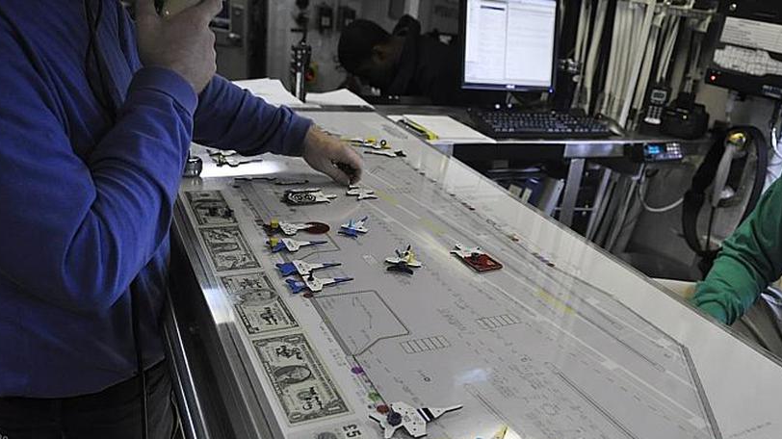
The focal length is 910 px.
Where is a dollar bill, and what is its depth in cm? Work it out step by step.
Location: (299, 378)
Opposite edges: (269, 338), (327, 416)
Size in pixels = √((327 − 269)² + (416 − 338)²) = 97 px
Physical size ≈ 13.0 cm
Depth = focal length × physical size / size in pixels = 910 × 13.0 / 97 = 122.0 cm
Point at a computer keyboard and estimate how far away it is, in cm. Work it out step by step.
Location: (536, 123)
Opposite edges: (473, 121), (613, 133)
Size in pixels = √((613 − 473)² + (133 − 121)²) = 141 px
Physical size ≈ 37.6 cm
Depth = focal length × physical size / size in pixels = 910 × 37.6 / 141 = 242.7 cm
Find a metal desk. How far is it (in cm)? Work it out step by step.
Location: (549, 145)
Opposite edges: (376, 108), (699, 151)
Size in pixels = √((699 − 376)² + (151 − 108)²) = 326 px
Physical size ≈ 87.6 cm
Depth = focal length × physical size / size in pixels = 910 × 87.6 / 326 = 244.5 cm
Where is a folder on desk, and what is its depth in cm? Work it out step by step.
Location: (440, 129)
Opposite edges: (389, 116), (494, 141)
Size in pixels = √((494 − 389)² + (141 − 116)²) = 108 px
Physical size ≈ 27.2 cm
Depth = focal length × physical size / size in pixels = 910 × 27.2 / 108 = 229.2 cm
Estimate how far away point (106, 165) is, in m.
1.16
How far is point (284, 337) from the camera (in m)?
1.27
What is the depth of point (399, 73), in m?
2.77
